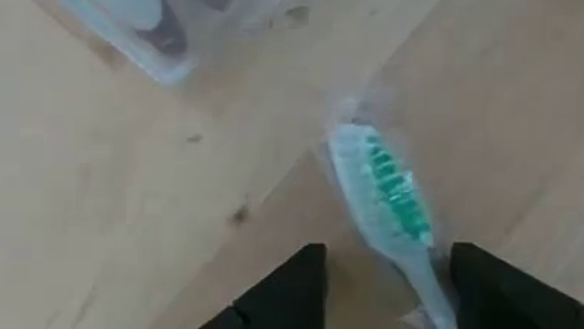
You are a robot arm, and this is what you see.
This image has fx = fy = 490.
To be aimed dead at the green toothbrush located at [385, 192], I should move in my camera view up.
